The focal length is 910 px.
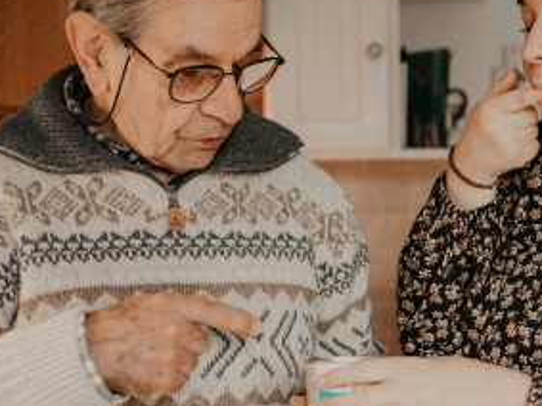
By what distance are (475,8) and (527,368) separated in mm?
1599

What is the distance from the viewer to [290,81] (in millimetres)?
2163

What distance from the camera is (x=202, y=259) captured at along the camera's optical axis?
1.09 metres

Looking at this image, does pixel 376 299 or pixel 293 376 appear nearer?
pixel 293 376

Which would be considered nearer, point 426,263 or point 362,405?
point 362,405

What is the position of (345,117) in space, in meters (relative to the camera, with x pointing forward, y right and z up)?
(2.17, 0.18, 0.20)

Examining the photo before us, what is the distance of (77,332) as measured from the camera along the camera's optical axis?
0.88 meters

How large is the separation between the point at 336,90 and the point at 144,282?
1.19 meters

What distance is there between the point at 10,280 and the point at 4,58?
2.98 ft

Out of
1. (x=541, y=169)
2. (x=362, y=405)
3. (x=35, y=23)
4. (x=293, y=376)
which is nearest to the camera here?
(x=362, y=405)

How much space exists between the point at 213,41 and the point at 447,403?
1.59 feet

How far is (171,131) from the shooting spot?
1.09 metres

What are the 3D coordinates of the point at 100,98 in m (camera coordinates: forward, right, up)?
(1.14, -0.21, 0.13)

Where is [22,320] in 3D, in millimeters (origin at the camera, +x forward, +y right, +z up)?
(1048, -274, -131)

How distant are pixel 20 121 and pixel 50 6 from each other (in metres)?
0.78

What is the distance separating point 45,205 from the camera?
3.51 ft

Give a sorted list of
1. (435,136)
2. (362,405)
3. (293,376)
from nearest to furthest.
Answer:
(362,405) < (293,376) < (435,136)

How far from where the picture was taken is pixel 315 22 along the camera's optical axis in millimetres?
2154

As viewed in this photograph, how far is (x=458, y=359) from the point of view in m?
1.01

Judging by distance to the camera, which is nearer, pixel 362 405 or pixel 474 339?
pixel 362 405

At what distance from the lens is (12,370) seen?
34.7 inches

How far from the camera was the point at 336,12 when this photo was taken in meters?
2.15

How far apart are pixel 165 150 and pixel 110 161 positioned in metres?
0.07
